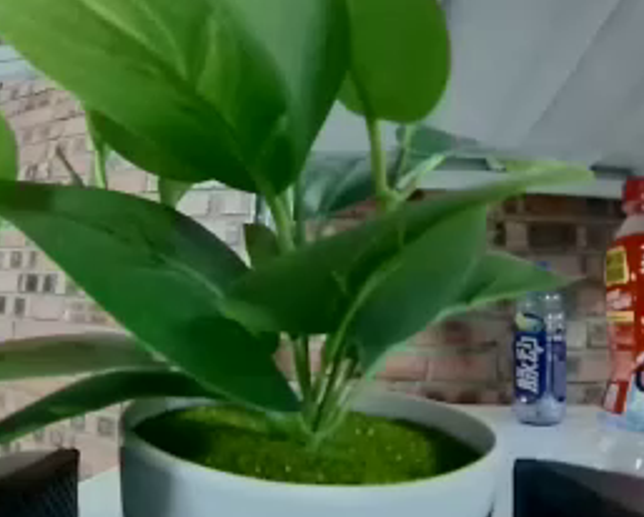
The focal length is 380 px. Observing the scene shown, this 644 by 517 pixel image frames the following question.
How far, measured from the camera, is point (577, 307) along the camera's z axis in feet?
2.061

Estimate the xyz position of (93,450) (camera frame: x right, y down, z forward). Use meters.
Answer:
(-0.488, 0.416, 0.676)

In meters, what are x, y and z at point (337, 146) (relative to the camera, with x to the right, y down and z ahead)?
(0.026, -0.183, 0.608)

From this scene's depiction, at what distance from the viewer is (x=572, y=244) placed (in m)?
0.650

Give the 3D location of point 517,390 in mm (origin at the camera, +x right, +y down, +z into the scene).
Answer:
(250, 165, 441)

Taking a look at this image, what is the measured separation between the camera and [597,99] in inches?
16.47

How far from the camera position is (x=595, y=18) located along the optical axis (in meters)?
0.292

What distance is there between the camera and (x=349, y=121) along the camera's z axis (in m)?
0.536

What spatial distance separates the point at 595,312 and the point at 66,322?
43.09 inches

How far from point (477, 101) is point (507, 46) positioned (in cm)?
11.0

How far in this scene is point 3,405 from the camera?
72.6cm

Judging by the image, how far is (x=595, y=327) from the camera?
24.27 inches

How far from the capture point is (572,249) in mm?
648

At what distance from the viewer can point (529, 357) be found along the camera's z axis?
435 millimetres
